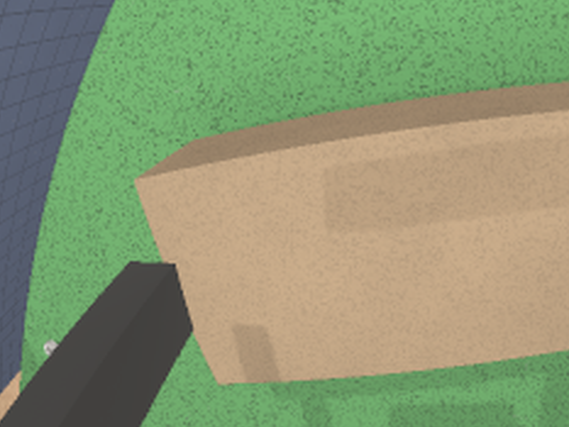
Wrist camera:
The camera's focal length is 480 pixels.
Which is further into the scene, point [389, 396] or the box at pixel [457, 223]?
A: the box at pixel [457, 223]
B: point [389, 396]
B
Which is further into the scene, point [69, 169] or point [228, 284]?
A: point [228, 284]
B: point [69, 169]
B
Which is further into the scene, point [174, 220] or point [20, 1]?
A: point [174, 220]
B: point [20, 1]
B
